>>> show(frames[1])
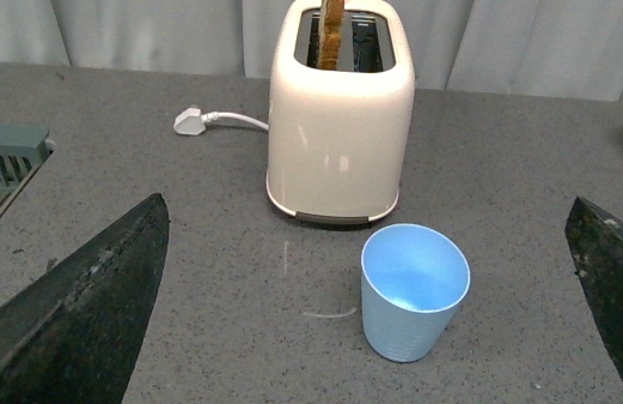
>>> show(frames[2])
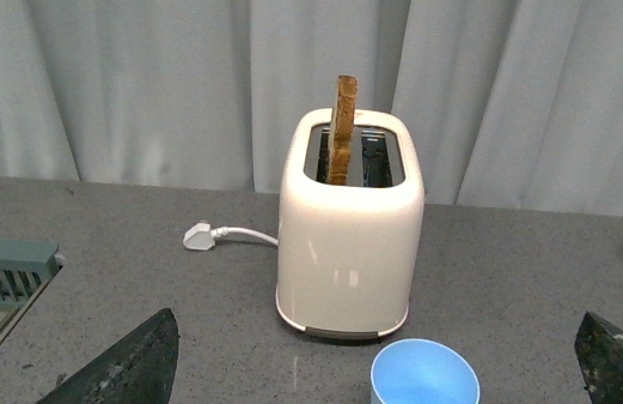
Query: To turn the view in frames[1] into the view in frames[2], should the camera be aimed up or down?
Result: Up
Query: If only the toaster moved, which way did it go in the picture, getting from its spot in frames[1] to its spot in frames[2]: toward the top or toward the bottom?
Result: Toward the bottom
